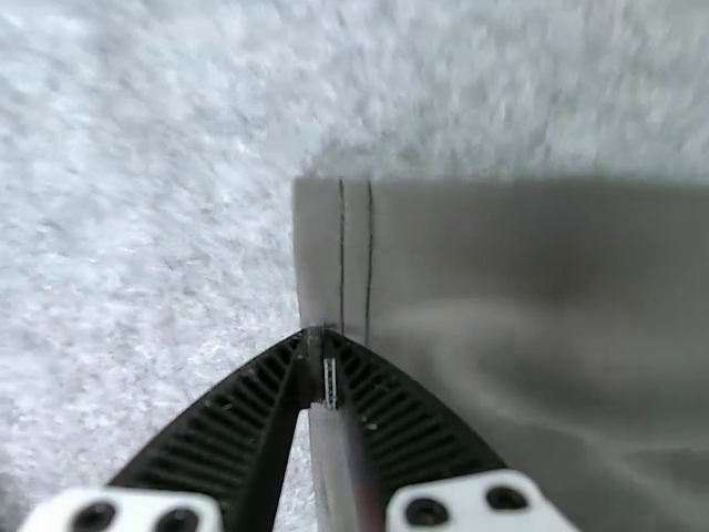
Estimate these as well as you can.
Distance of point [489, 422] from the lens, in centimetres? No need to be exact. 15 cm
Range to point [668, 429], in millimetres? 150 mm
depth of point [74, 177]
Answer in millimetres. 127 mm
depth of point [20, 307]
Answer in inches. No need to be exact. 6 in
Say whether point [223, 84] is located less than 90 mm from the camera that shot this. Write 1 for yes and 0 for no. 0
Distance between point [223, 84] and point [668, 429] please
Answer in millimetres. 158 mm
